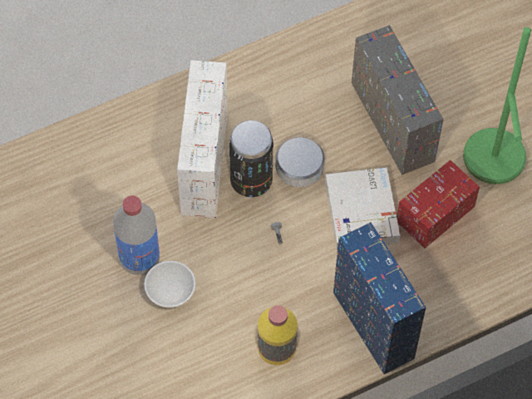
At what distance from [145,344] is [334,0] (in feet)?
4.384

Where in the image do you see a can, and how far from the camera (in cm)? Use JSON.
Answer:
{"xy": [299, 161], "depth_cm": 283.9}

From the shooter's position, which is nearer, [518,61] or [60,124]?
[518,61]

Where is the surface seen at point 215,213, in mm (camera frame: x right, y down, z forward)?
(-86, 23, 2809)

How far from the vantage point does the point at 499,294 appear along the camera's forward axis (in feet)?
9.060

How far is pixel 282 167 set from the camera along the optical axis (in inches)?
111.55

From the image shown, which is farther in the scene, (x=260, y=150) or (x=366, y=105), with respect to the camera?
(x=366, y=105)

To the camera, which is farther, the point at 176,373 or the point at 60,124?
the point at 60,124

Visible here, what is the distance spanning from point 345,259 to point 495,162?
412mm

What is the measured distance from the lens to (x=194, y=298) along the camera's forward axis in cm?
275.5

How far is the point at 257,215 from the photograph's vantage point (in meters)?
2.829

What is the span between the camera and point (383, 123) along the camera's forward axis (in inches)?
112.47

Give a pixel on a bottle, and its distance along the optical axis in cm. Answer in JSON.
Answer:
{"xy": [136, 236], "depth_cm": 265.5}

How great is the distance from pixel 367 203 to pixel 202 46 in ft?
3.419

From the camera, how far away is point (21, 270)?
2.777 meters

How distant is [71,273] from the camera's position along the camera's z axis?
2774 millimetres

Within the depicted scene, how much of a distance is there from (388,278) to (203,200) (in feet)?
1.281

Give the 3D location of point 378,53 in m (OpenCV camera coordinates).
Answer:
(0.192, -0.248, 2.810)

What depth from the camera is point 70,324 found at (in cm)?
273.1
